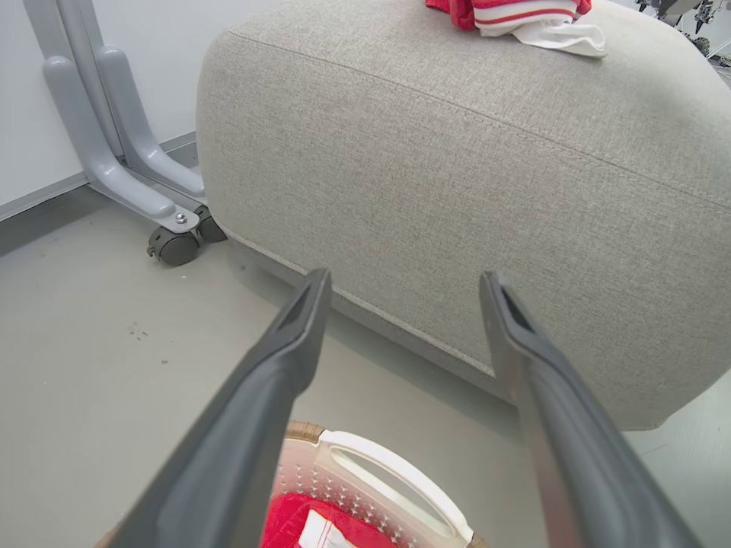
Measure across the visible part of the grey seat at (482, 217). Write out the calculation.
Physical size ~ 30.4 cm
Edges: (440, 365), (532, 47)
Size in the image = sqrt((532 - 440)**2 + (365 - 47)**2) = 331 px
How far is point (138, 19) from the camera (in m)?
0.506
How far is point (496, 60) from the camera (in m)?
0.288
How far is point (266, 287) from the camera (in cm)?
52.7
